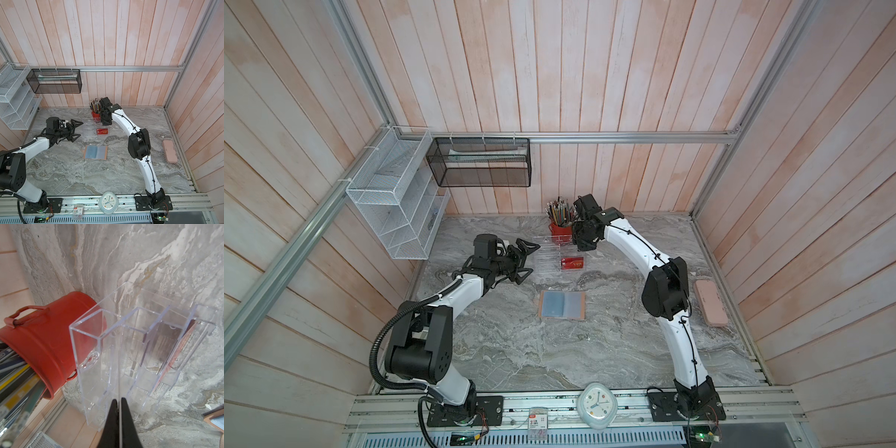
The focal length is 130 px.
Question: What distance is there between the surface at (205, 264) and the surface at (0, 356)? (in centimeters)
Answer: 19.0 cm

Question: Which sits further from the lens, the surface at (7, 322) or the surface at (197, 413)?
Answer: The surface at (197, 413)

Question: The surface at (205, 264) — depth? (in centimeters)
Answer: 10.6 cm

